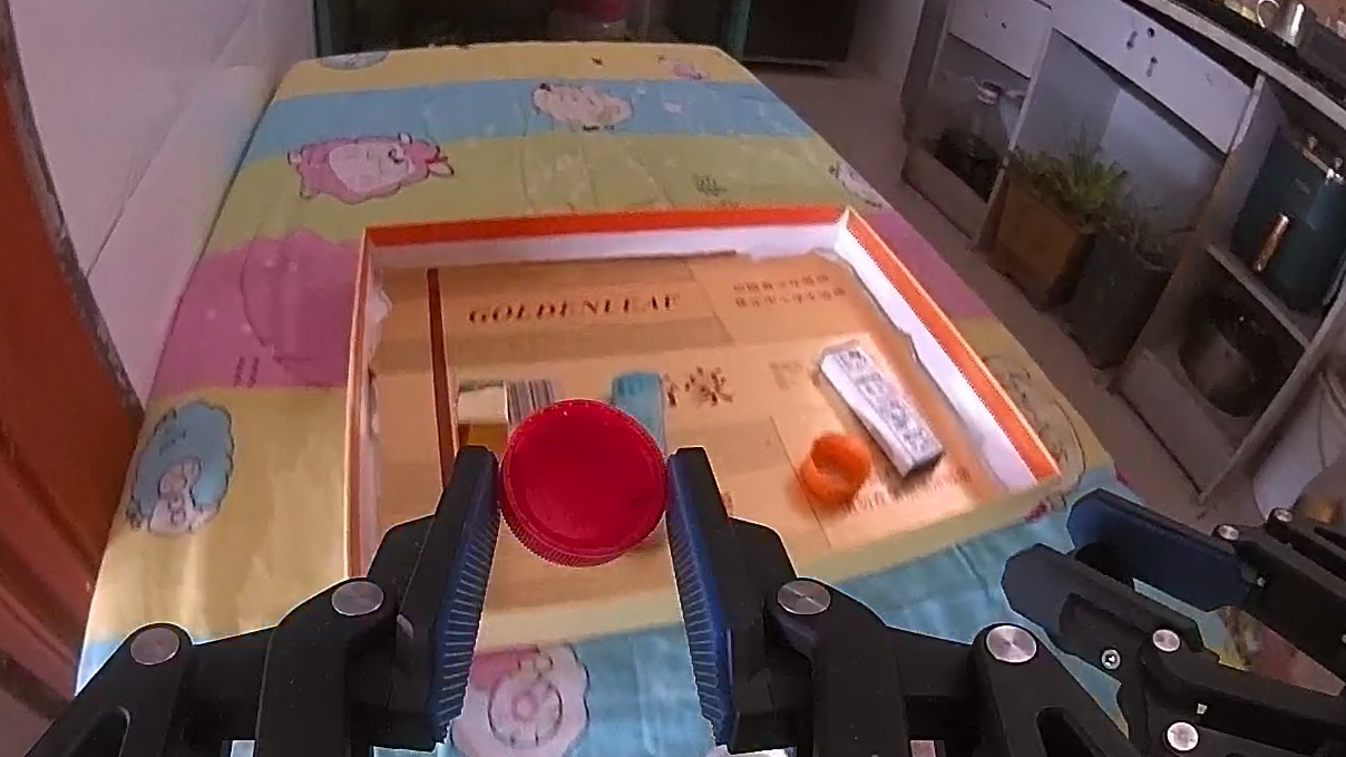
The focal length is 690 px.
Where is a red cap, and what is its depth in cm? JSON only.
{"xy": [584, 482], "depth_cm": 11.9}
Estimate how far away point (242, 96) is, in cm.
53.5
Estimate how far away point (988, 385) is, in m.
0.30
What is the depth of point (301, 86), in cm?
61.7
